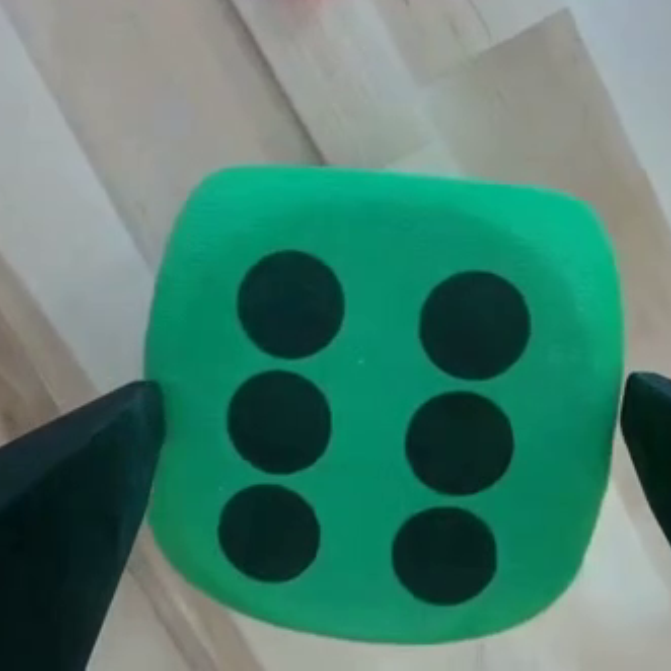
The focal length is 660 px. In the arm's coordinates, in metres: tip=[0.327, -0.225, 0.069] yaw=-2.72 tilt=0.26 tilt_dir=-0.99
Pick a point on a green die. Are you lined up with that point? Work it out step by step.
Green die: at (380, 438)
Spot straight below the gripper: (408, 417)
Gap right in the picture ≈ -0.005 m
Gap up in the picture ≈ -0.002 m
Picture right, in the arm's axes = (cos(yaw), sin(yaw)) = (cos(-2.72), sin(-2.72)) = (-0.912, -0.409)
Picture up, in the arm's axes = (-sin(yaw), cos(yaw)) = (0.409, -0.912)
Move = gap right · picture right + gap up · picture up = -0.005 · (-0.912, -0.409) + (-0.002) · (0.409, -0.912) = (0.004, 0.004) m
Goal = tip + move = (0.327, -0.225) + (0.004, 0.004) = (0.331, -0.221) m
Distance to move = √(0.004² + 0.004²) = 0.006 m
Lined up (within 0.02 m)? 0.006 < 0.02, so yes
